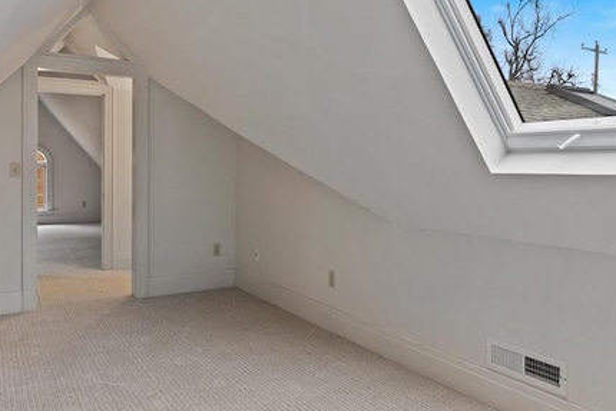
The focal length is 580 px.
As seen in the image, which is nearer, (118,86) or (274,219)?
(274,219)

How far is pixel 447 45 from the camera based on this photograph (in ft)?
6.67

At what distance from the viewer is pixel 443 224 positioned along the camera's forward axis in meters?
2.90

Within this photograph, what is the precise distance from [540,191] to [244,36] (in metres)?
1.40

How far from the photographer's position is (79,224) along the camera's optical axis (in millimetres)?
9684

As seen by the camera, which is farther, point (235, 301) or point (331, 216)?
point (235, 301)

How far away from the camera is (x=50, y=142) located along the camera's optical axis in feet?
32.0

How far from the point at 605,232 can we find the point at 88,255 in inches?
227

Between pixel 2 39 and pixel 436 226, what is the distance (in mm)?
2207

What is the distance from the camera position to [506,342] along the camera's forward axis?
2.69 m

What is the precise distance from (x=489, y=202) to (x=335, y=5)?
1062mm

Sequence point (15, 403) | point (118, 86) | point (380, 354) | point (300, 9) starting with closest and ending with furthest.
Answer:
point (300, 9)
point (15, 403)
point (380, 354)
point (118, 86)

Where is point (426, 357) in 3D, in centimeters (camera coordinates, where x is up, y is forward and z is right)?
(-79, 310, 62)

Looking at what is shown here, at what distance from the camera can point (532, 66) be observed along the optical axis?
6.63ft

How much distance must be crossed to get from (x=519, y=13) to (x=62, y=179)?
9.31 metres

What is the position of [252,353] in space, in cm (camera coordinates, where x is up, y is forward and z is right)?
(-85, 341, -32)

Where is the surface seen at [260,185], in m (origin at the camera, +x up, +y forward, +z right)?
(0.17, 4.67, -0.39)

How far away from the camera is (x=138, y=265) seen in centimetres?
461

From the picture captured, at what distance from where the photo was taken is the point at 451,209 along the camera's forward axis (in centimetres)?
272

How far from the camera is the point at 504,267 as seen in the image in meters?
2.69

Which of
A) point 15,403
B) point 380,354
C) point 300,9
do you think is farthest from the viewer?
point 380,354

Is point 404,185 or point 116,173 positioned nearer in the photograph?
point 404,185

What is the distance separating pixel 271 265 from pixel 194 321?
2.60 feet
